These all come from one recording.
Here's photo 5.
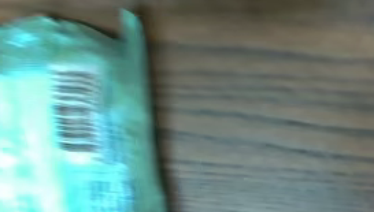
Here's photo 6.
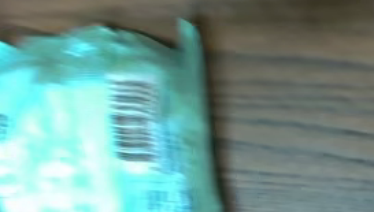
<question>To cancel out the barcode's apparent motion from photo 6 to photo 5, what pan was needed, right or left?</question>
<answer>left</answer>
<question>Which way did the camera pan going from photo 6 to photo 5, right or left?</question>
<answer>right</answer>
